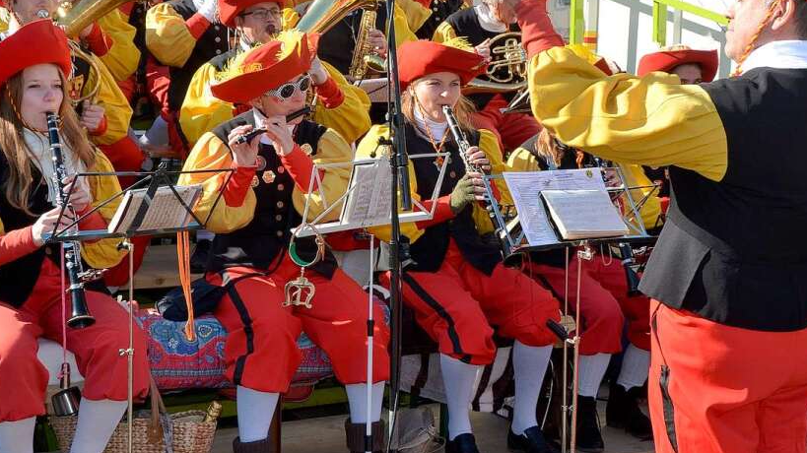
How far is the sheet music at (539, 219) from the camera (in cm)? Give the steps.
Endpoints: (505, 185), (604, 185)
Real size ≈ 31.5 cm
Size in the image = 604 - 505 = 99 px
Focal length ≈ 1150 px
Distance = focal length × real size / size in the image = 1150 × 31.5 / 99 = 365.9 cm
